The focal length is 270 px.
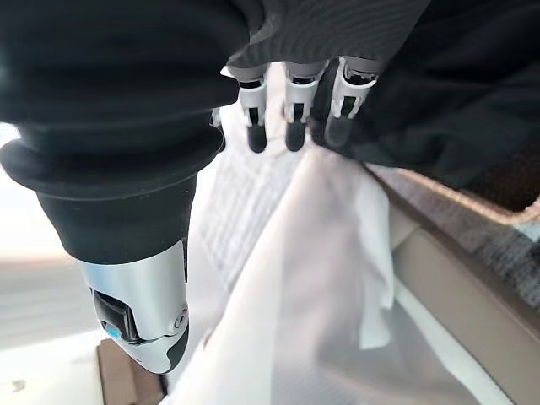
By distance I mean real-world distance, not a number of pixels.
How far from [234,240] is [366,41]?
970mm

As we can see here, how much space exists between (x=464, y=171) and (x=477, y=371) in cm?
19.7

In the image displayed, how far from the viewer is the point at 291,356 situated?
26.8 cm

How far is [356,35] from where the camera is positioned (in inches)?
3.40

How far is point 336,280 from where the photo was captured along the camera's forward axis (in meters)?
0.295

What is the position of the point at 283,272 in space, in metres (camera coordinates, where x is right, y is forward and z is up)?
(0.030, 0.328, -0.073)

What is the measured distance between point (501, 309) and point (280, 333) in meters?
0.222

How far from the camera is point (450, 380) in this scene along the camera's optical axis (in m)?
0.256

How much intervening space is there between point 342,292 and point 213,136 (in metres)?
0.261

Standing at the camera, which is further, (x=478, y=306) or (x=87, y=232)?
(x=478, y=306)

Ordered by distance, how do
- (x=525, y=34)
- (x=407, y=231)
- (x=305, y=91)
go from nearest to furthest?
(x=305, y=91), (x=525, y=34), (x=407, y=231)

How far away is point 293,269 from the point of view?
12.72 inches

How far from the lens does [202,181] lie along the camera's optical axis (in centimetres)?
124.2

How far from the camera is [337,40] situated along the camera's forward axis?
0.088 meters

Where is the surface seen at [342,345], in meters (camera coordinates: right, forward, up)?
(0.081, 0.258, -0.127)

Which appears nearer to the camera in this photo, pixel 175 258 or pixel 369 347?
pixel 175 258

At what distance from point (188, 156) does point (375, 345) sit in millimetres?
282

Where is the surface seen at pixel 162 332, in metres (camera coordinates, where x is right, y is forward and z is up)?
(-0.032, 0.087, -0.039)

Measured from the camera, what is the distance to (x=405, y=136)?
285 mm

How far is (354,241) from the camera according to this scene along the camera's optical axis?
32.3 cm

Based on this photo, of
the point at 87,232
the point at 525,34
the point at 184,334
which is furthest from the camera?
the point at 525,34

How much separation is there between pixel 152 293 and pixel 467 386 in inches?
12.73
